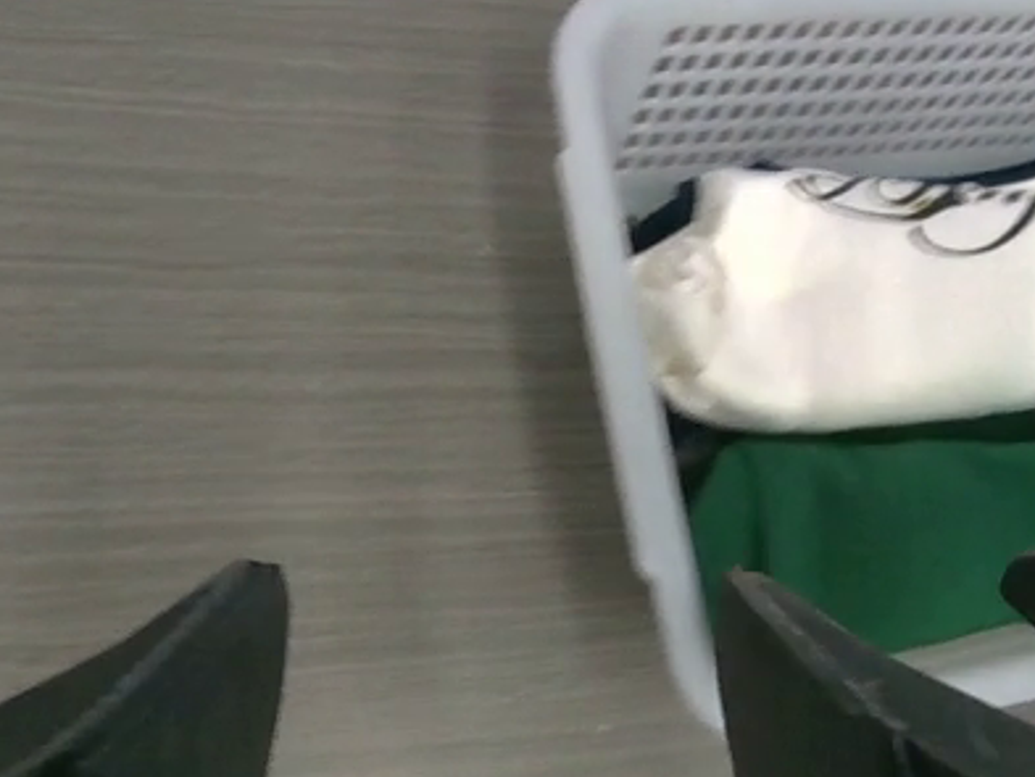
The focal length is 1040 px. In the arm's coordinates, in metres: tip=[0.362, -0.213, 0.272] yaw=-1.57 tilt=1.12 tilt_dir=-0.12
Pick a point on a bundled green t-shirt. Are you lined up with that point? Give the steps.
Bundled green t-shirt: at (899, 525)
Spot straight below the gripper: (346, 668)
Error right in the image ≈ 0.171 m
Error up in the image ≈ 0.042 m
Image right, in the arm's axes = (cos(yaw), sin(yaw)) = (cos(-1.57), sin(-1.57)) = (0.001, -1.000)
Image up, in the arm's axes = (-sin(yaw), cos(yaw)) = (1.000, 0.001)
Move = error right × image right + error up × image up = 0.171 × (0.001, -1.000) + 0.042 × (1.000, 0.001) = (0.042, -0.171) m
Goal = tip + move = (0.362, -0.213) + (0.042, -0.171) = (0.404, -0.384) m
Distance to move = √(0.042² + (-0.171)²) = 0.176 m
Lined up (within 0.02 m)? 0.176 ≥ 0.02, so no
